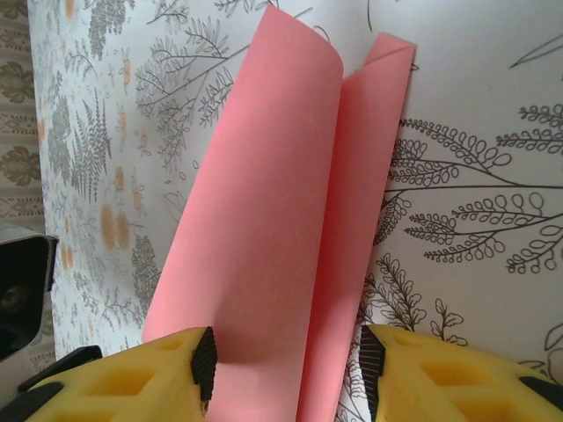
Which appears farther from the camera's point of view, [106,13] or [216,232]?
[106,13]

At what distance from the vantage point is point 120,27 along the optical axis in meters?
0.238

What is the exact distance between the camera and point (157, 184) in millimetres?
209

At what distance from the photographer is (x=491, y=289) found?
0.076 m

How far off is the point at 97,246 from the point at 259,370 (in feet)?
0.930

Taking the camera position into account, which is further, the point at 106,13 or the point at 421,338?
the point at 106,13

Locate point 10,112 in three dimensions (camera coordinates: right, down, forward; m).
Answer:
(-0.464, -0.166, 0.577)

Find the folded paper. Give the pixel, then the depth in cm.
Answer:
(265, 221), 9.1 cm

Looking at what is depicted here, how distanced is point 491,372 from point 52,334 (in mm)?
749

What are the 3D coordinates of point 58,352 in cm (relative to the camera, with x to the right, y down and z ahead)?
(-36.3, 22.8, 54.7)

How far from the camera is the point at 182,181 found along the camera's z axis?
0.184 metres

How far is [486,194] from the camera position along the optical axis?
0.076m

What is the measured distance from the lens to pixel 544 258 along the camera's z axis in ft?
0.225

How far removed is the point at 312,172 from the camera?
9.3 centimetres

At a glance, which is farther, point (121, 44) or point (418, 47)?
point (121, 44)

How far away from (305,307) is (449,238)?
0.140 ft

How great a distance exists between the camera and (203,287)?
0.094 m

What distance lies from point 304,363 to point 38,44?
596 millimetres
